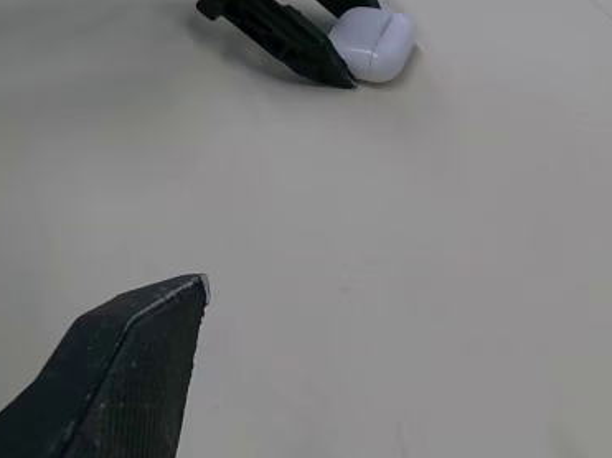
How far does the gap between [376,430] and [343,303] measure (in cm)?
5.3

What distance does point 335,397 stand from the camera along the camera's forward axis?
231 mm

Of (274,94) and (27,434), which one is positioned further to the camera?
(274,94)

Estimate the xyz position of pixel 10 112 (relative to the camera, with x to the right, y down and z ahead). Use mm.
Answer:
(-151, -60, 351)

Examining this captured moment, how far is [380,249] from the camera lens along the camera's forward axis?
27.2cm

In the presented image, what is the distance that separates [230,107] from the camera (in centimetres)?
34.0

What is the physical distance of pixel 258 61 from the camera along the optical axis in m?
0.365

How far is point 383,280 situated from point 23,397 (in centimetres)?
20.2

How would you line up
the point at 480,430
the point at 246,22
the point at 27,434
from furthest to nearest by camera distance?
the point at 246,22, the point at 480,430, the point at 27,434

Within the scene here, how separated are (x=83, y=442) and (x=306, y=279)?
202mm

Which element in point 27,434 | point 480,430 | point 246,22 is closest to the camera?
point 27,434

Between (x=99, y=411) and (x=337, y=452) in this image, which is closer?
(x=99, y=411)

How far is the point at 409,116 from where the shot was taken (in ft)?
1.075

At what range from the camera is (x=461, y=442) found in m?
0.216

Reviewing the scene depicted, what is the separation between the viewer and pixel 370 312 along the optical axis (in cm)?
25.3

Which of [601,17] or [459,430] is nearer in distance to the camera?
[459,430]

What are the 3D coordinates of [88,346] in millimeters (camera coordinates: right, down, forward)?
(-24, 13, 75)

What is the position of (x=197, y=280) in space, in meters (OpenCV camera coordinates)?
(-0.017, 0.008, 0.103)

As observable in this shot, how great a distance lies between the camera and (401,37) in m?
0.344

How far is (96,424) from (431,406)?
0.177 metres

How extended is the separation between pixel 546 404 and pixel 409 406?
0.158 feet

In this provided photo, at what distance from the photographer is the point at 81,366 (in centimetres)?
7.2

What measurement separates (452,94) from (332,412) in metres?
0.186
